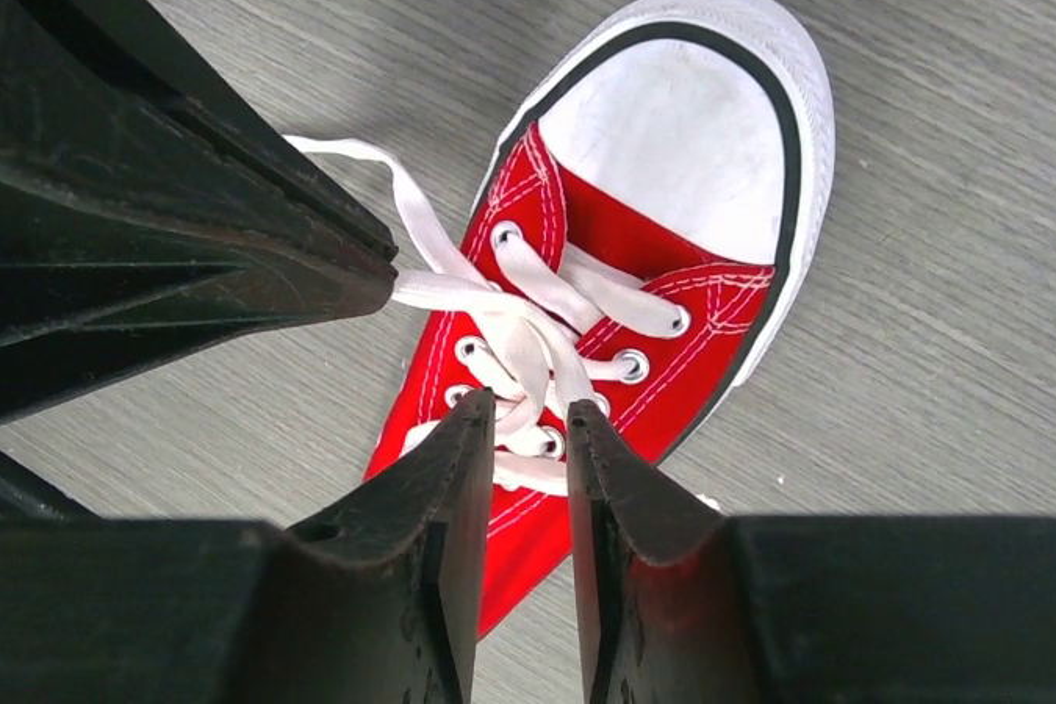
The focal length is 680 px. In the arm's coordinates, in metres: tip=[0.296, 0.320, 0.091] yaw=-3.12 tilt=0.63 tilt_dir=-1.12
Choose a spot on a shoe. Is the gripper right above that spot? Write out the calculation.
Shoe: pixel (612, 290)
Going straight down, the gripper lands at: (553, 371)
Offset right in the image ~ 0.011 m
Offset up in the image ~ 0.020 m
Image right, in the arm's axes = (cos(yaw), sin(yaw)) = (cos(-3.12), sin(-3.12)) = (-1.000, -0.022)
Image up, in the arm's axes = (-sin(yaw), cos(yaw)) = (0.022, -1.000)
Move = offset right * image right + offset up * image up = 0.011 * (-1.000, -0.022) + 0.020 * (0.022, -1.000) = (-0.011, -0.020) m
New position = tip + move = (0.296, 0.320) + (-0.011, -0.020) = (0.285, 0.300) m
Distance to move = sqrt((-0.011)**2 + (-0.020)**2) = 0.023 m
Lined up (within 0.02 m)? 0.023 >= 0.02, so no
